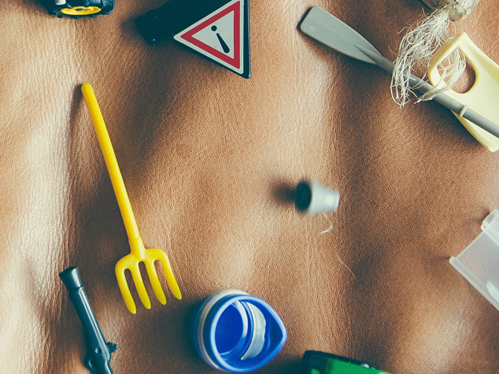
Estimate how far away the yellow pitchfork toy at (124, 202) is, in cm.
37.4
